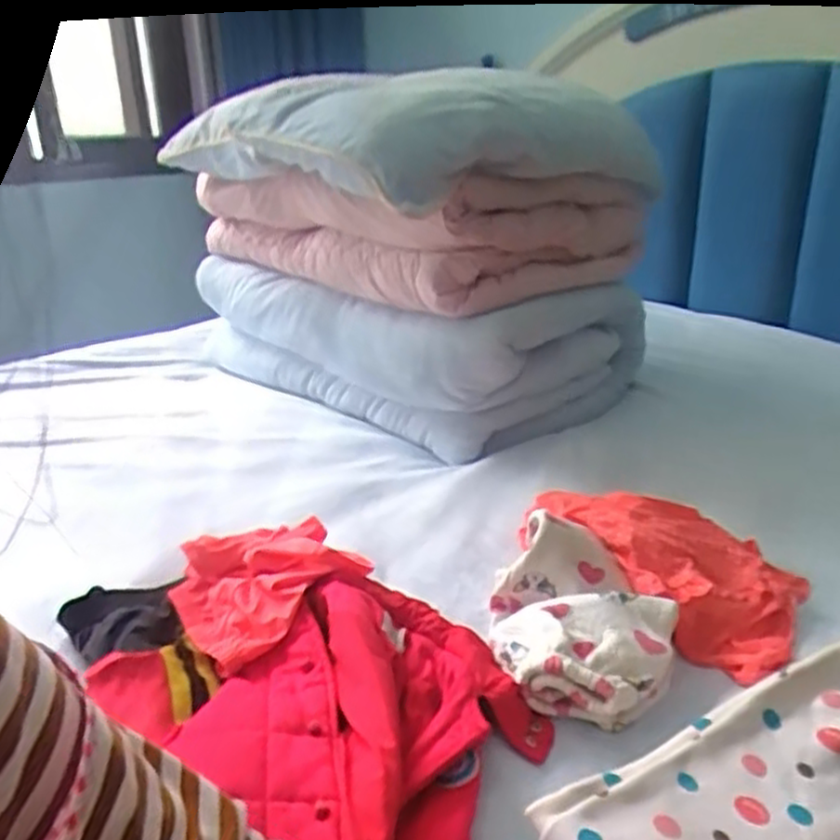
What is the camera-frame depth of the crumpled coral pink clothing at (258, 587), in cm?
81.3
